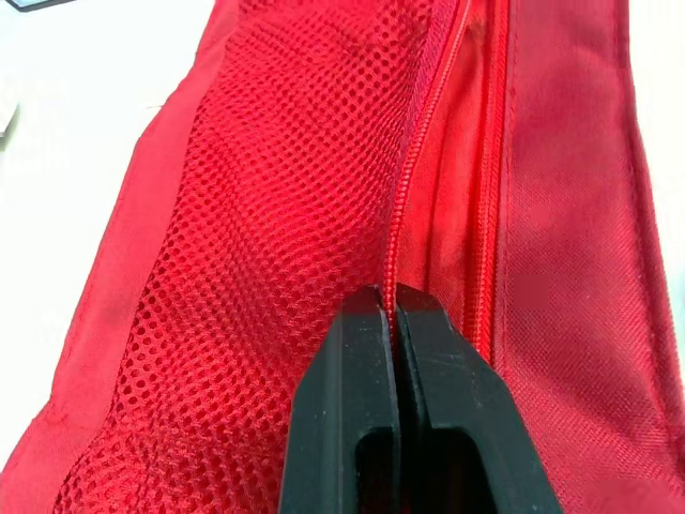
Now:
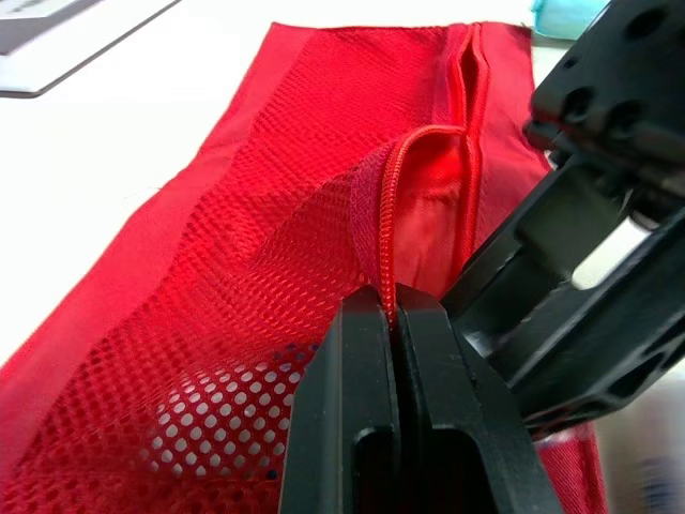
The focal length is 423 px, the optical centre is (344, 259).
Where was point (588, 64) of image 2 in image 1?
out of view
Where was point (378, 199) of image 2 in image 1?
moved
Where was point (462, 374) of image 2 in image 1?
on the gripper
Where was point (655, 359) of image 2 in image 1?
on the gripper
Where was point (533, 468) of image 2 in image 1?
on the gripper
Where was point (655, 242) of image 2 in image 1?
out of view
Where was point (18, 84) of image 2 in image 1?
out of view
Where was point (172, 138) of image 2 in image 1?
out of view
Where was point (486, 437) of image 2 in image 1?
on the gripper
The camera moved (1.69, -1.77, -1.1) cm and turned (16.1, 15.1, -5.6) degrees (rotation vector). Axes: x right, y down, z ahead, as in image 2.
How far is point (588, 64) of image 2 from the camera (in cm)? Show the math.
Same point in image 1: out of view, so can't triangulate
Depth by eye ≈ 9.4 cm
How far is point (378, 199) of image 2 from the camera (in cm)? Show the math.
Same point in image 1: it moved, so can't triangulate
Depth by eye ≈ 9.7 cm
